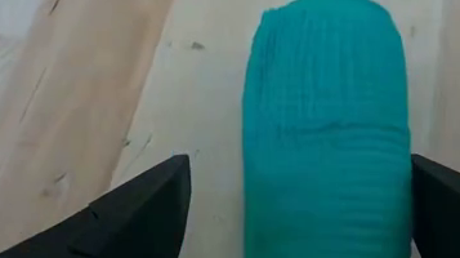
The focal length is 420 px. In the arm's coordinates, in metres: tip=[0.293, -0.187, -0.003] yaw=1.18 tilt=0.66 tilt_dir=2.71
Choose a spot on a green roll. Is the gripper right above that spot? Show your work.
Green roll: at (327, 145)
Where the gripper would land: (298, 169)
Offset right in the picture ≈ 0.005 m
Offset up in the picture ≈ 0.003 m
Picture right, in the arm's axes = (cos(yaw), sin(yaw)) = (cos(1.18), sin(1.18)) = (0.381, 0.925)
Picture up, in the arm's axes = (-sin(yaw), cos(yaw)) = (-0.925, 0.381)
Move = offset right · picture right + offset up · picture up = 0.005 · (0.381, 0.925) + 0.003 · (-0.925, 0.381) = (-0.001, 0.006) m
Target = tip + move = (0.293, -0.187) + (-0.001, 0.006) = (0.292, -0.181) m
Length of the move = √((-0.001)² + 0.006²) = 0.006 m
Lined up (within 0.02 m)? 0.006 < 0.02, so yes
